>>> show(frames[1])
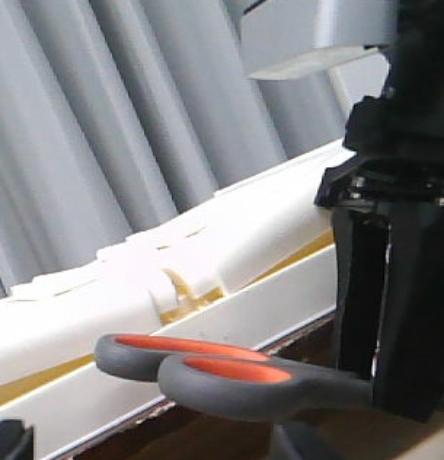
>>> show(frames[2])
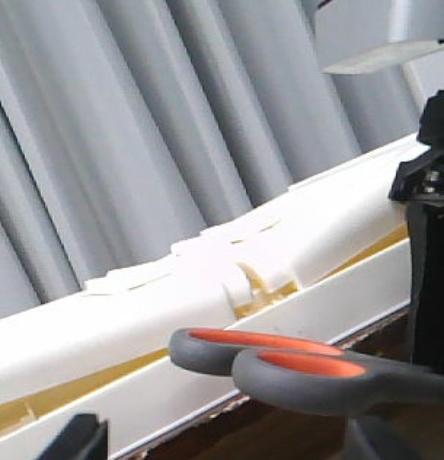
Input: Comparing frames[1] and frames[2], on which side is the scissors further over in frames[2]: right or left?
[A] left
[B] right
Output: [B] right
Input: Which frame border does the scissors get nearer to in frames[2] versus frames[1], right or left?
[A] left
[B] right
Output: [B] right
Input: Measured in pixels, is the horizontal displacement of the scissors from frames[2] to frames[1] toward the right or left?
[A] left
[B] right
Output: [A] left
